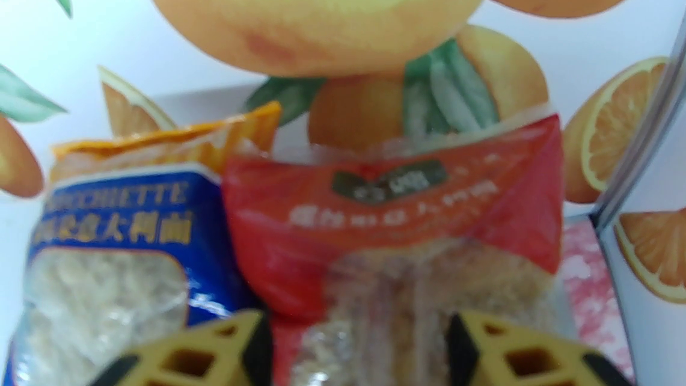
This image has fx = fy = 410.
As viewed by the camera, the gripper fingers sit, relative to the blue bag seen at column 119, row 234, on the right.
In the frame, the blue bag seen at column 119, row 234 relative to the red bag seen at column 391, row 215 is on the left.
